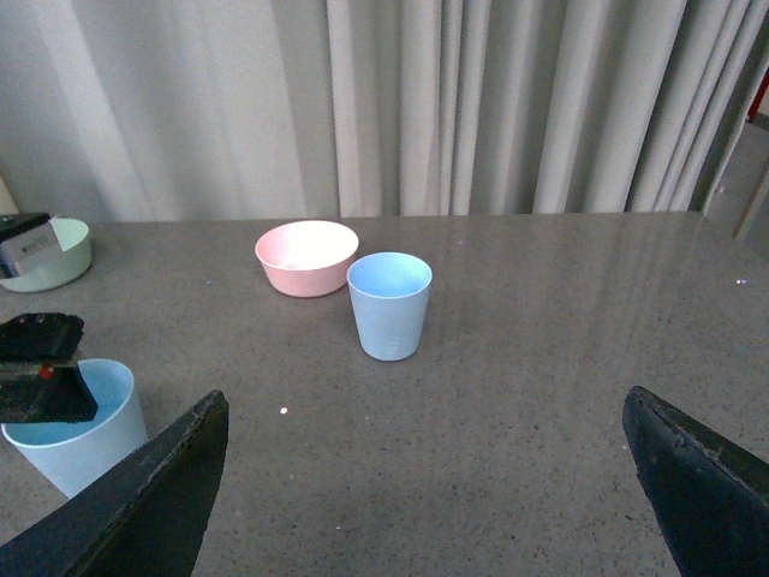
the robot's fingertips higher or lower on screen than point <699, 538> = higher
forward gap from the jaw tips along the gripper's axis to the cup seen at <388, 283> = 33.9 cm
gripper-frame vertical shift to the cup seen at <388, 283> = 15.8 cm down
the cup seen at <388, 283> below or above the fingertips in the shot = above
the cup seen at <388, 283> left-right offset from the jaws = 0.5 cm to the left
